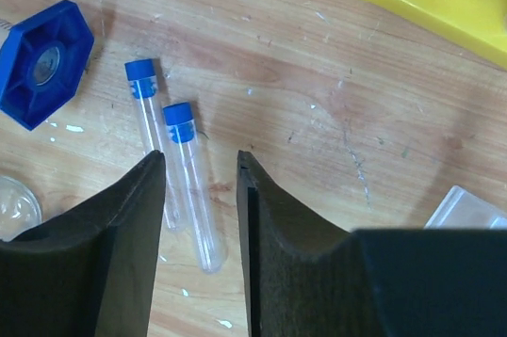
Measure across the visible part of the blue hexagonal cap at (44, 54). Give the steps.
Real size ~ 5.3 cm
Opposite edges: (18, 121), (66, 0)
Size in the image = sqrt((66 - 18)**2 + (121 - 0)**2) = 130 px
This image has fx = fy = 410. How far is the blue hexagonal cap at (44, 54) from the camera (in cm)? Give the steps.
Depth = focal length * real size / size in the image = 410 * 5.3 / 130 = 16.7 cm
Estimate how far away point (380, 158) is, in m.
0.185
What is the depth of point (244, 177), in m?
0.116
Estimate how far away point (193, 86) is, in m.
0.190
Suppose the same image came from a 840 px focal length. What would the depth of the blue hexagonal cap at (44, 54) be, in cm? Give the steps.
Depth = focal length * real size / size in the image = 840 * 5.3 / 130 = 34.2 cm
